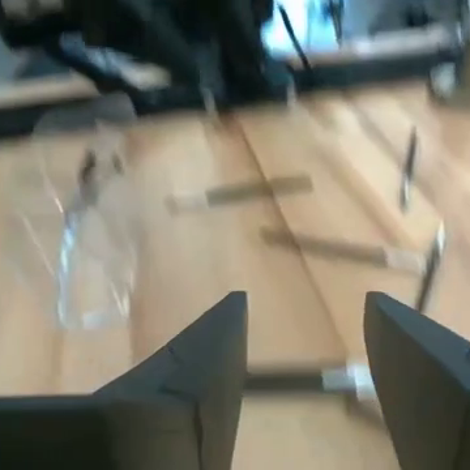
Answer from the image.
With respect to the fingertips, the organizer seen at (97,229) shows up on the left side of the frame.
In this shot, the vertical image direction of the silver-ferruled brush seen at (304,380) with respect to the organizer seen at (97,229) is down.
The side of the image the organizer seen at (97,229) must move toward to reach the silver-ferruled brush seen at (304,380) is the right.
